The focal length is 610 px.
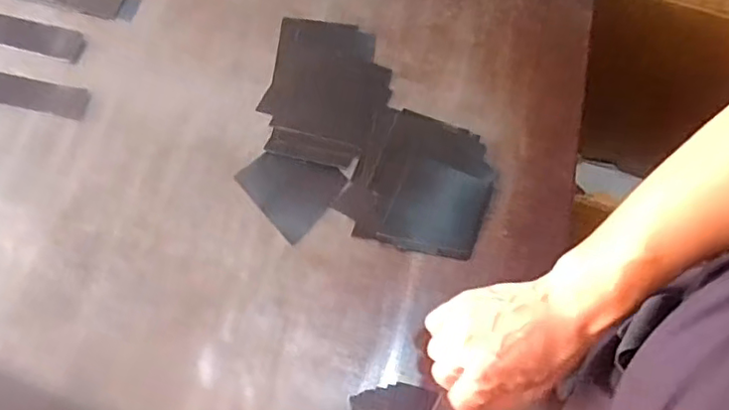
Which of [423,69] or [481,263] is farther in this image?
[423,69]

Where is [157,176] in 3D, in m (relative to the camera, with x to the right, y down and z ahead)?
(-0.216, -0.030, 0.629)

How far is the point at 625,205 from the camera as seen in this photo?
0.441 m

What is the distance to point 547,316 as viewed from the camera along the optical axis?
1.477ft

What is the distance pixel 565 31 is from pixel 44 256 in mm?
617

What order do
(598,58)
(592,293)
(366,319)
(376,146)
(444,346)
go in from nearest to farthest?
(592,293) → (444,346) → (366,319) → (376,146) → (598,58)

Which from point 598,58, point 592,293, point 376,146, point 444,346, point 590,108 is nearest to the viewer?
point 592,293

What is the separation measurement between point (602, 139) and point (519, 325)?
1.070m

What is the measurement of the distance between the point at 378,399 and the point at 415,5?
0.448 metres

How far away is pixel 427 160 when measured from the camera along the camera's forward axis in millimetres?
640

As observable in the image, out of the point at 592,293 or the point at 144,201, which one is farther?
the point at 144,201

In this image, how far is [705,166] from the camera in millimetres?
396

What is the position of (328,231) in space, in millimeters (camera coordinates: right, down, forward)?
(-36, 27, 605)

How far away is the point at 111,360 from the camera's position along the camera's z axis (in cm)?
54.3

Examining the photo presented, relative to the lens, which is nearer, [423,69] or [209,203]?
[209,203]

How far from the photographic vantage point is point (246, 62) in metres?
0.677

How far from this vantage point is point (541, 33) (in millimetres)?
705

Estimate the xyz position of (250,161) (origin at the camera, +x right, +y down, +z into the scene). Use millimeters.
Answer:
(-120, -46, 636)

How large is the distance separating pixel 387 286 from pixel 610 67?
83.1 cm

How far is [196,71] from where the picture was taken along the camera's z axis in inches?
26.72

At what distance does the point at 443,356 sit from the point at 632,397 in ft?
0.474

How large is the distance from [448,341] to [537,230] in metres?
0.177

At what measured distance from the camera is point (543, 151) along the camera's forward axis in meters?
0.651
